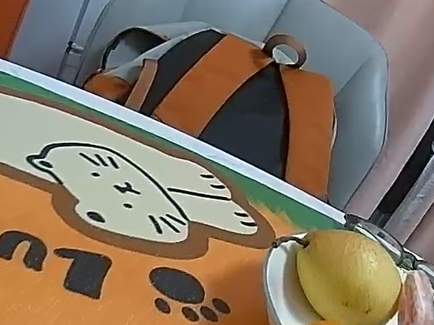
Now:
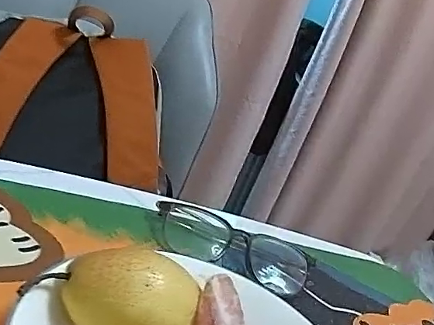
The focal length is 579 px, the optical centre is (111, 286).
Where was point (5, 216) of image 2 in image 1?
[227, 193]
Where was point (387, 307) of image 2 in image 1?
out of view
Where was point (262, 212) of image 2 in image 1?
hidden
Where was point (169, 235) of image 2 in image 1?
hidden
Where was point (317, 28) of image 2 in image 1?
out of view
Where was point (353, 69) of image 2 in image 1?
out of view
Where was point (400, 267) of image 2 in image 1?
out of view
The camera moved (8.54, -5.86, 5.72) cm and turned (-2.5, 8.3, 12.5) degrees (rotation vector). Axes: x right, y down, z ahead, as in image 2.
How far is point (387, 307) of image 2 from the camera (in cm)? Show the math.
Match in image 1: out of view, so can't triangulate
Depth ≈ 48.8 cm
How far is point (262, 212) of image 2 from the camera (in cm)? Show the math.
Match in image 1: hidden, so can't triangulate
Depth ≈ 178.7 cm
